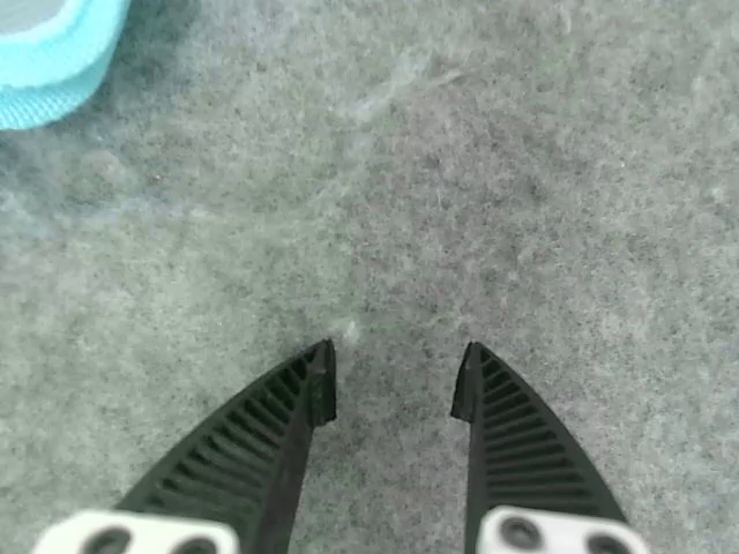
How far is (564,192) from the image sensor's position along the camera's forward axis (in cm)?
14.6

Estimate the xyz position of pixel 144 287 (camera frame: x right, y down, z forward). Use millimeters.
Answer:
(-57, 3, 127)

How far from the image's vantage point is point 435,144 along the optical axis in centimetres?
14.1

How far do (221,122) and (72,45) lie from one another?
36mm

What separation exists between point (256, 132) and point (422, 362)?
7.3 centimetres

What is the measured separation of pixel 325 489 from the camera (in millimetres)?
130

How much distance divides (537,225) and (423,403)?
0.058 m

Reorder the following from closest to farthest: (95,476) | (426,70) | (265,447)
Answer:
1. (265,447)
2. (95,476)
3. (426,70)

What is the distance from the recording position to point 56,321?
0.124 m

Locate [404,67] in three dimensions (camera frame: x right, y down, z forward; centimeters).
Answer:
(0.7, -5.7, 14.2)

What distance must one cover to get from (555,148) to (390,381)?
79mm

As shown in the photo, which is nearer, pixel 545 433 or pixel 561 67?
pixel 545 433

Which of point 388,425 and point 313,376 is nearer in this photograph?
point 313,376

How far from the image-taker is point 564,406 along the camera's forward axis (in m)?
0.141

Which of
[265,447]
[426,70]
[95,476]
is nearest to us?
[265,447]

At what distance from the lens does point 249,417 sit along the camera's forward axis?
0.323ft

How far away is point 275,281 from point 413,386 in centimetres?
4.5

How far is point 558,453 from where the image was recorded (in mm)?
92

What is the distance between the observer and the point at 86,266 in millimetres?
126

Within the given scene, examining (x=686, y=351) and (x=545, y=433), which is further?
(x=686, y=351)

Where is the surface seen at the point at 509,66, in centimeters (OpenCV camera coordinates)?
(3.6, -5.9, 14.6)

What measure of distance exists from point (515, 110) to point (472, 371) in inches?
2.97

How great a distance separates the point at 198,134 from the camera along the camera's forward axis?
132 millimetres
